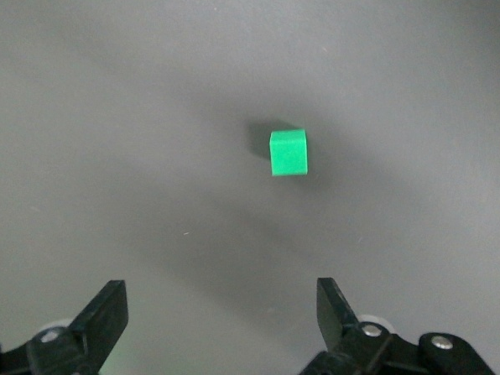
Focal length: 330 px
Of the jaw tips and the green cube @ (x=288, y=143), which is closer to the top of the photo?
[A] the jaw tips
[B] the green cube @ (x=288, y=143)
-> [B] the green cube @ (x=288, y=143)
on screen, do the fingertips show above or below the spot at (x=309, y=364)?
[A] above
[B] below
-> [A] above
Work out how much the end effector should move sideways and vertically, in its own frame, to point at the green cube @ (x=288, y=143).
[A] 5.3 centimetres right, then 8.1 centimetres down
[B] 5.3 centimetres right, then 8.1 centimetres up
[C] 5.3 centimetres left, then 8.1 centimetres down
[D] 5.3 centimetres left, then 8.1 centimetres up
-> [B] 5.3 centimetres right, then 8.1 centimetres up
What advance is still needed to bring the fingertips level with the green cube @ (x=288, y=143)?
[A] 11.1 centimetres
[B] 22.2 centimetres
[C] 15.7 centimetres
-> [C] 15.7 centimetres
